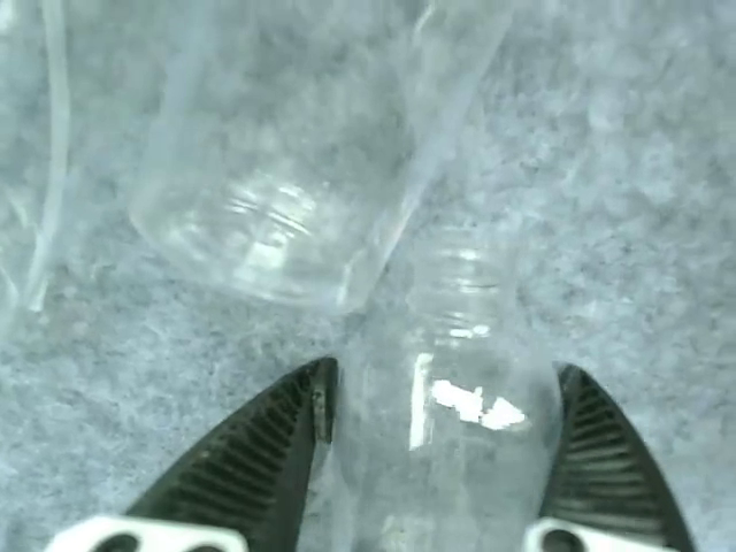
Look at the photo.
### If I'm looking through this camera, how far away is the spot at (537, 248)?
0.109 metres.

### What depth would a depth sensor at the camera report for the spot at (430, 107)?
0.100 metres.

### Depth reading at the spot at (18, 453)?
0.124 metres.

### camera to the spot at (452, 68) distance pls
0.098 metres.

